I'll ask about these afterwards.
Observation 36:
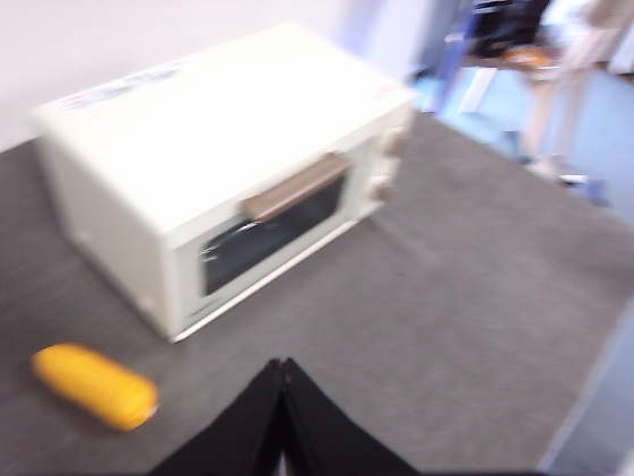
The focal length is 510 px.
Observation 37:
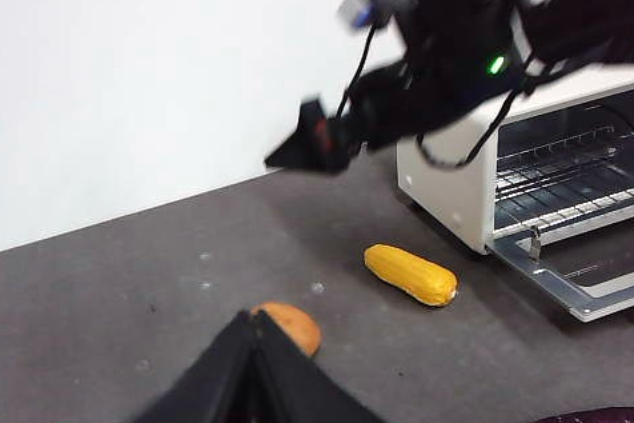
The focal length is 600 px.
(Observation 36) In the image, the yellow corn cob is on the left.
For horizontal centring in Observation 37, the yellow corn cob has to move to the left.
